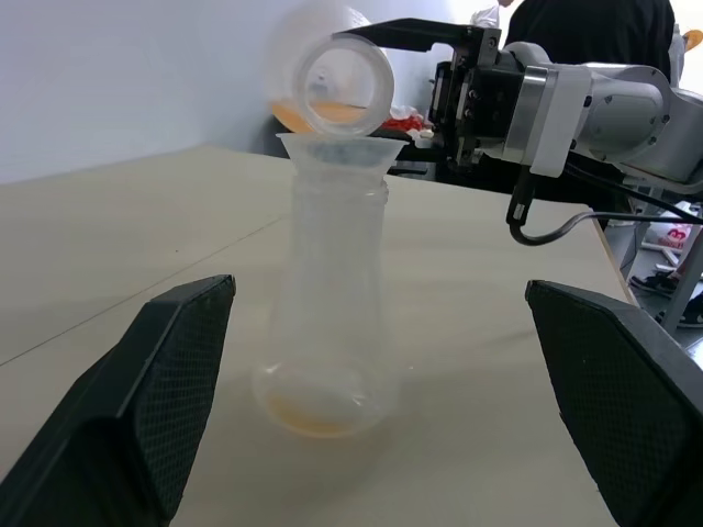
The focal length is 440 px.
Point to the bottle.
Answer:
(327, 298)

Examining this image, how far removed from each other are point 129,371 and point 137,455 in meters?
0.01

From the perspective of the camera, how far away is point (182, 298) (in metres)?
0.08

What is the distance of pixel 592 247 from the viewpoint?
1.826 ft

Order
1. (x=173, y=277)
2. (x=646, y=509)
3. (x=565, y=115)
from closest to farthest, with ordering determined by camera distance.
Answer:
(x=646, y=509), (x=565, y=115), (x=173, y=277)

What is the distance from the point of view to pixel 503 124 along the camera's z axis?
0.23 metres

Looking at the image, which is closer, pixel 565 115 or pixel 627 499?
pixel 627 499

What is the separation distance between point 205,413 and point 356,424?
175 millimetres

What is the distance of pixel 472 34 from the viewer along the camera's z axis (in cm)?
23.6

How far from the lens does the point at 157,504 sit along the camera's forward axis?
6.4cm

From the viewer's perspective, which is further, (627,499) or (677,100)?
(677,100)

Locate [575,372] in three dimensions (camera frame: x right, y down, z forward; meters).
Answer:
(0.042, 0.020, 0.081)

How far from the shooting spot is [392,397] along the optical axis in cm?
26.5

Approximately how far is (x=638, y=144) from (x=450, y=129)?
12.2 cm

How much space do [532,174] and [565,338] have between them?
179 millimetres

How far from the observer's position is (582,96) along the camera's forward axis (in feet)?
0.74

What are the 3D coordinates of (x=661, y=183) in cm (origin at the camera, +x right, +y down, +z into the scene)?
(20.7, -5.4, 28.4)

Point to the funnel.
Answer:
(332,152)

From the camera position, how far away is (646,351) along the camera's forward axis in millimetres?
65
